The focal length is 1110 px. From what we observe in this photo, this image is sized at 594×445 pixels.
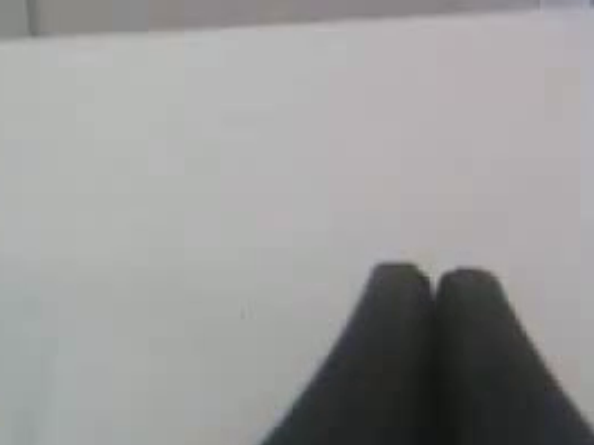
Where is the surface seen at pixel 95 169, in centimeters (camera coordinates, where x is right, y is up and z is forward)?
(-9.7, 2.7, 55.8)

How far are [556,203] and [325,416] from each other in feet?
1.379

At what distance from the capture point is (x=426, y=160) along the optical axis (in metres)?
0.538

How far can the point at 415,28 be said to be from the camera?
2.225ft

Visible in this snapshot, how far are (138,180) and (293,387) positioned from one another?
173 mm

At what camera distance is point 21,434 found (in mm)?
402

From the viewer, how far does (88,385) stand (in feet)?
1.382

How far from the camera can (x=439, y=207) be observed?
1.644 ft

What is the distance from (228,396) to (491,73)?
28.7 cm

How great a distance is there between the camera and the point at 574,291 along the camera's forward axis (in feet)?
1.440

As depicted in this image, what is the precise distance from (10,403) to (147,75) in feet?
0.900

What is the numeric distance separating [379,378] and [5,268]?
1.361 feet

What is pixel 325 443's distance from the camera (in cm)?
8.6

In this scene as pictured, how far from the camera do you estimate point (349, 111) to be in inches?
23.25

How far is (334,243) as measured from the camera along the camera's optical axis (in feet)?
1.589

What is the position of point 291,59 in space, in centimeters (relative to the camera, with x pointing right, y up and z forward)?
(-0.4, 9.5, 65.2)

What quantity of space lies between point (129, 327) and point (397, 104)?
0.691 ft

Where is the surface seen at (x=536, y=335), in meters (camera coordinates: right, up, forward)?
(0.090, -0.043, 0.419)
